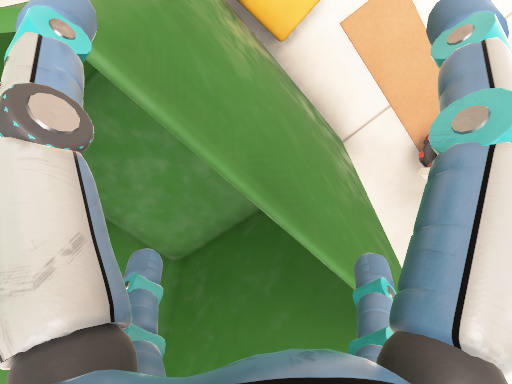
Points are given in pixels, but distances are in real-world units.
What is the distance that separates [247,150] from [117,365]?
0.568 ft

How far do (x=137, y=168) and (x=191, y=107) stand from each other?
1.607 feet

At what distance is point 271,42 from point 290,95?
0.371ft

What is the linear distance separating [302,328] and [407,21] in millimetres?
445

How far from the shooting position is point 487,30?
70mm

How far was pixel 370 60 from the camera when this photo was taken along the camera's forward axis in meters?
0.508

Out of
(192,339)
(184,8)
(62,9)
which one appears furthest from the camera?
(192,339)

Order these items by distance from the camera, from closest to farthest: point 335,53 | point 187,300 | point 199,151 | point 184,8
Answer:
point 199,151 → point 184,8 → point 335,53 → point 187,300

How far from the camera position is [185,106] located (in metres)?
0.177

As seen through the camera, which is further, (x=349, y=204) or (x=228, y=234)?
(x=228, y=234)

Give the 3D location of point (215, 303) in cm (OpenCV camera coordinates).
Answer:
(-7.3, 20.1, 61.7)

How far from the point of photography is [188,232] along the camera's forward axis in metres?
0.742

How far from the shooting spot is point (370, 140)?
0.598 meters

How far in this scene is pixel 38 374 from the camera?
41 mm

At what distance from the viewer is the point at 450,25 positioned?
0.080 m

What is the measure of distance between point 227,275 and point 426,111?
0.446 m

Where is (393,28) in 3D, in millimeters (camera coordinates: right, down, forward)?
(193, -229, 479)

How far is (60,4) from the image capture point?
0.261 feet

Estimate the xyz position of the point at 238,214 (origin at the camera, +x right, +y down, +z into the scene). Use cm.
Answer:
(-3.6, 4.6, 70.4)

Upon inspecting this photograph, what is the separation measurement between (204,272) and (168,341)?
143 millimetres

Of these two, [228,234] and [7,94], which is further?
[228,234]

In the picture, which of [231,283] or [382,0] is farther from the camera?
[231,283]

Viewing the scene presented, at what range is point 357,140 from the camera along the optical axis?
599 millimetres
